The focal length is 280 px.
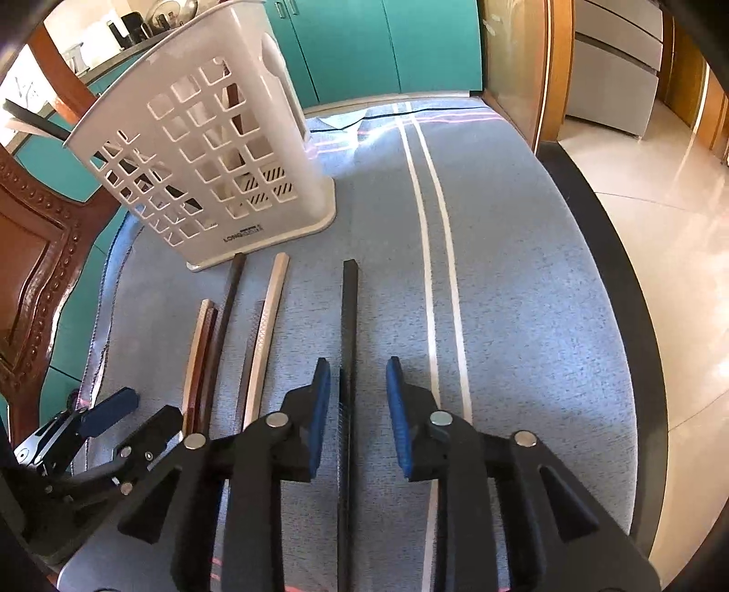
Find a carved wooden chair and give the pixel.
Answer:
(27, 273)

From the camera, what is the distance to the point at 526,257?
13.1cm

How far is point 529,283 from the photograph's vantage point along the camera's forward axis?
125 mm

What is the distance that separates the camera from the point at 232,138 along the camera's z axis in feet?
0.390

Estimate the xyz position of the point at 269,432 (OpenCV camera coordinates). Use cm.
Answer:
(-2.4, 3.7, 6.6)

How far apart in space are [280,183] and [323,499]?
6.65 inches

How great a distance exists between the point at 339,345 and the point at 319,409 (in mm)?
56

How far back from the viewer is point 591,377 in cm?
9.1

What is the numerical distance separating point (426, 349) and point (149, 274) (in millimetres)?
247

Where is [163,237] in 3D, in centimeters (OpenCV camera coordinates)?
(-14.7, -4.4, 16.9)

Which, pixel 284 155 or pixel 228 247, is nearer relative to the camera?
pixel 284 155

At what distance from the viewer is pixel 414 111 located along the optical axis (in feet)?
0.737

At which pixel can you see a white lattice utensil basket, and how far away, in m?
(214, 160), 0.127 m

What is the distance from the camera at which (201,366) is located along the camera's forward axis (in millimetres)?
151

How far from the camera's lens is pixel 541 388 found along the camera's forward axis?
3.97 inches

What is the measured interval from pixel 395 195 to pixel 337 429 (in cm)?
14.5

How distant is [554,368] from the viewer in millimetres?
102

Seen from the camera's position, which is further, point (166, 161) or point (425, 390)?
point (166, 161)

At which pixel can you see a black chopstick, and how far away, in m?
(350,309), 0.146 m

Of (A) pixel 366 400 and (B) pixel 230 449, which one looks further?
(A) pixel 366 400
